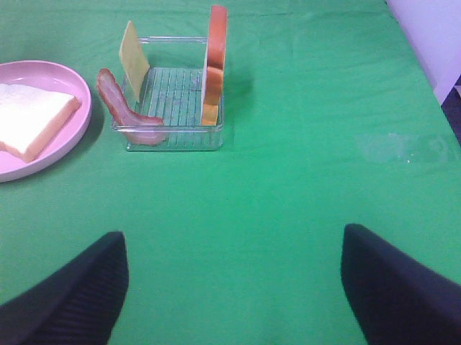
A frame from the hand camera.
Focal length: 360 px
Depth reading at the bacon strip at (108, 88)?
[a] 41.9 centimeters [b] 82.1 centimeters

[a]

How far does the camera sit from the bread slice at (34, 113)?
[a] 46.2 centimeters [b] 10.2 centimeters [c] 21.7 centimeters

[a]

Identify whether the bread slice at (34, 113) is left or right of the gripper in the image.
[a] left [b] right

[a]

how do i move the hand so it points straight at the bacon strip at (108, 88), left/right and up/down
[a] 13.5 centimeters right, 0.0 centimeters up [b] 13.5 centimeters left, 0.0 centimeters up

[b]

